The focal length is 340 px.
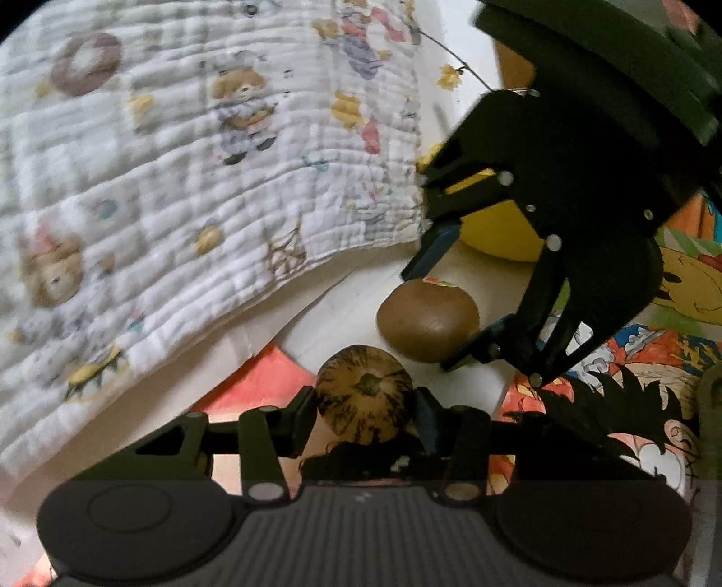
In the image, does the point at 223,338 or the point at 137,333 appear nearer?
the point at 137,333

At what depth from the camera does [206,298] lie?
0.152 metres

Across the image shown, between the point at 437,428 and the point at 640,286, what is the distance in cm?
9.4

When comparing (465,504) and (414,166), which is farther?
(414,166)

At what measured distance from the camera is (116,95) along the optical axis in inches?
3.56

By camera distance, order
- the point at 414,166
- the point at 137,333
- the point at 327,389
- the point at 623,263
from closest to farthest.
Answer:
the point at 623,263 → the point at 137,333 → the point at 327,389 → the point at 414,166

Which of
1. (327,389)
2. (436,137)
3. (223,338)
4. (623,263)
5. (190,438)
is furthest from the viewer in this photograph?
(436,137)

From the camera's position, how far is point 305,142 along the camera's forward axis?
0.180 metres

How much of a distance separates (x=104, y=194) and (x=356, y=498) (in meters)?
0.143

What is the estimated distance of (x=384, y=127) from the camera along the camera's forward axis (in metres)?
0.226

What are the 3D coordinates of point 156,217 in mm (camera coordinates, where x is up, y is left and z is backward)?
(43, 93, -124)

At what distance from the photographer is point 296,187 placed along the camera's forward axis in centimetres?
18.3

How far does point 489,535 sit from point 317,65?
23.4 cm

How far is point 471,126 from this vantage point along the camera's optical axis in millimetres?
148

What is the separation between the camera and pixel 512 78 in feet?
1.059

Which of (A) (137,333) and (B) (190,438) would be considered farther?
(A) (137,333)

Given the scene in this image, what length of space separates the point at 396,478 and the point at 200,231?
0.154 metres

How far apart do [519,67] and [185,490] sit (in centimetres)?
49.1

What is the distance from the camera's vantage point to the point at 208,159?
0.138 metres

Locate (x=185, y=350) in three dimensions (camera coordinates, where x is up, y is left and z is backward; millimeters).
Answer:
(-19, 90, -151)

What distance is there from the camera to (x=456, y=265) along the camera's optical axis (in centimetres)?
31.5

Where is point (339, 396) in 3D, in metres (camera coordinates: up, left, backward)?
(-0.039, 0.012, -0.153)

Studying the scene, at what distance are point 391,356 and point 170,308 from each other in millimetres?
111
